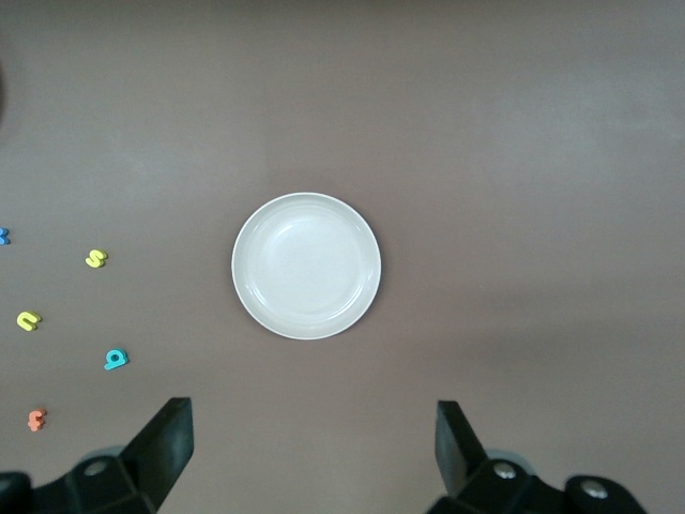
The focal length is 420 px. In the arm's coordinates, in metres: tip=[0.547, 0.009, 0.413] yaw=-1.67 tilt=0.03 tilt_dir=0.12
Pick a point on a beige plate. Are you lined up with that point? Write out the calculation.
Beige plate: at (305, 266)
Spot straight below the gripper: (336, 276)
Gap right in the picture ≈ -0.043 m
Gap up in the picture ≈ 0.015 m
Picture right, in the arm's axes = (cos(yaw), sin(yaw)) = (cos(-1.67), sin(-1.67)) = (-0.099, -0.995)
Picture up, in the arm's axes = (-sin(yaw), cos(yaw)) = (0.995, -0.099)
Move = gap right · picture right + gap up · picture up = -0.043 · (-0.099, -0.995) + 0.015 · (0.995, -0.099) = (0.019, 0.041) m
Goal = tip + move = (0.547, 0.009) + (0.019, 0.041) = (0.566, 0.050) m
Distance to move = √(0.019² + 0.041²) = 0.045 m
Lined up (within 0.02 m)? 0.045 ≥ 0.02, so no
